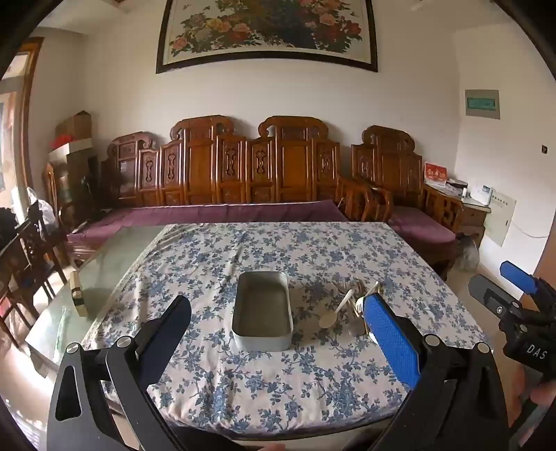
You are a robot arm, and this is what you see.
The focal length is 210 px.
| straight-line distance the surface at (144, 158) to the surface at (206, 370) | 5.7ft |
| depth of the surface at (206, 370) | 1.1ft |
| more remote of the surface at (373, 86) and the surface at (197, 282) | the surface at (373, 86) |
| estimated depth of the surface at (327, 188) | 5.1ft |
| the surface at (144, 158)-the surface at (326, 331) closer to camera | the surface at (326, 331) |
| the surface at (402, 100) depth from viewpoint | 4.4ft |
